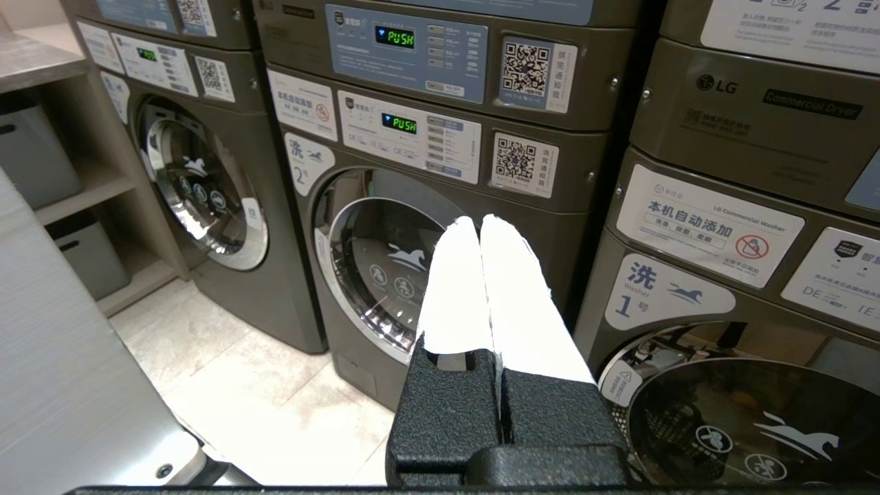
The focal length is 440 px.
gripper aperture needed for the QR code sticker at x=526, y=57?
61 mm.

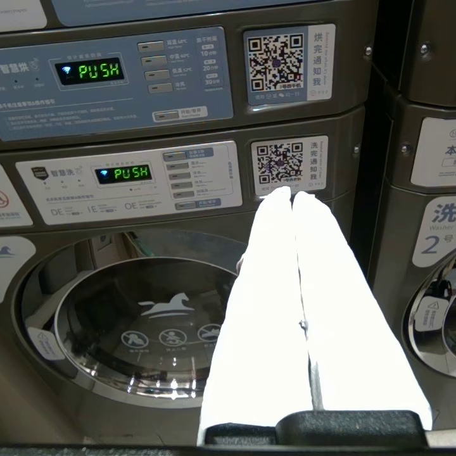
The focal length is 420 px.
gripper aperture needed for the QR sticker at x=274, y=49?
64 mm.

